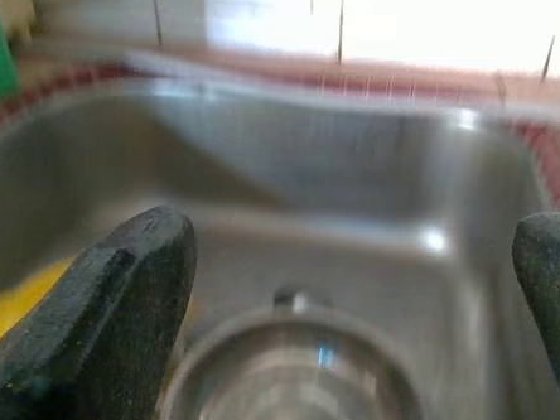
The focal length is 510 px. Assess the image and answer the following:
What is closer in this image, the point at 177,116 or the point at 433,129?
the point at 433,129

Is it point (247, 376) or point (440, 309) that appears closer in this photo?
point (247, 376)

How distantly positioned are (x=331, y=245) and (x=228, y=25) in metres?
0.24

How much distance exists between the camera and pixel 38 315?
0.216ft

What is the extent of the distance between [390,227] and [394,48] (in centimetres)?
17.2

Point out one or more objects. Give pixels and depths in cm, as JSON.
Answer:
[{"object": "steel bowl", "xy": [297, 400], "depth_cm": 35.7}]

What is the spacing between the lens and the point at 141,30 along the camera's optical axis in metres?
0.53

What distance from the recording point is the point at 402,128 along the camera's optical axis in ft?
1.40

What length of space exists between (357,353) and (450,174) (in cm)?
17.1

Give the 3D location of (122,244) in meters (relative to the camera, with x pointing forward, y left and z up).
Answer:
(0.081, 0.024, -0.005)

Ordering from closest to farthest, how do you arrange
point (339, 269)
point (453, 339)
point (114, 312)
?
point (114, 312) < point (453, 339) < point (339, 269)

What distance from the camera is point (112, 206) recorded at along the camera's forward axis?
50.3cm

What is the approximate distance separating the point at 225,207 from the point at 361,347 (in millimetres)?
212

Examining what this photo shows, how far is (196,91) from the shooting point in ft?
1.51

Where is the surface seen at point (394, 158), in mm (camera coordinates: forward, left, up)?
(447, -102, 46)

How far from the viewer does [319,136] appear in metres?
0.45

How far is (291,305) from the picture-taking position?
1.451 feet

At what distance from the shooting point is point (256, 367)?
36.9 cm
